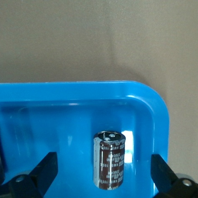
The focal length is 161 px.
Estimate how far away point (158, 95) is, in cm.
12.6
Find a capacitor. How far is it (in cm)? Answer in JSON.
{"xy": [109, 160], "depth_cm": 13.6}
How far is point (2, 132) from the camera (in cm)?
15.8
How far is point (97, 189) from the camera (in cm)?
17.4
